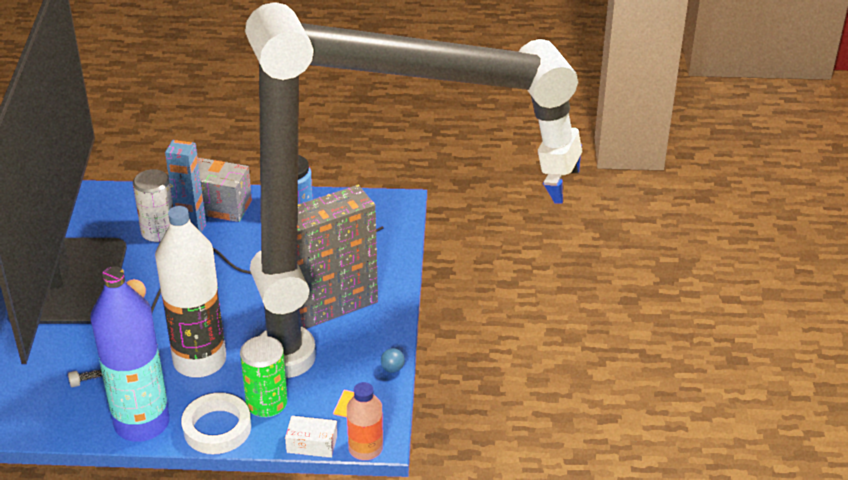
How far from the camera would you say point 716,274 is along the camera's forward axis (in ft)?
11.366

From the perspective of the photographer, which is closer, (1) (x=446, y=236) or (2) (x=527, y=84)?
(2) (x=527, y=84)

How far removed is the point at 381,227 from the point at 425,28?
194.2cm

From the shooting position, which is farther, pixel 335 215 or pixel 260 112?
pixel 335 215

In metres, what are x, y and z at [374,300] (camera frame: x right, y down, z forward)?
(-0.086, 0.105, 2.375)

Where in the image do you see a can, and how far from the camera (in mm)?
[153,203], 2444 mm

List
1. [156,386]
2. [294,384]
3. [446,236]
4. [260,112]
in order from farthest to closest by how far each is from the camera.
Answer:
[446,236], [294,384], [156,386], [260,112]

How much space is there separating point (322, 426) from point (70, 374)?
1.415 ft

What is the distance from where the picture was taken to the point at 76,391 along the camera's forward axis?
87.46 inches

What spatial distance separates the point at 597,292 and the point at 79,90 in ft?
4.811

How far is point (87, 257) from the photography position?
2.458 m

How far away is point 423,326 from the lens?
10.889 ft

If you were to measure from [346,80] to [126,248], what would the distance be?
5.730 feet

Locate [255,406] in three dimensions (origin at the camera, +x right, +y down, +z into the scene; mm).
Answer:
(-265, 262, 2162)

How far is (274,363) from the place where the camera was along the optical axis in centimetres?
210.8

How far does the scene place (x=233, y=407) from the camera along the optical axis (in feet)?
7.131

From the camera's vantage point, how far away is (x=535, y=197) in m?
3.702

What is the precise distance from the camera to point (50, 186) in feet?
7.461
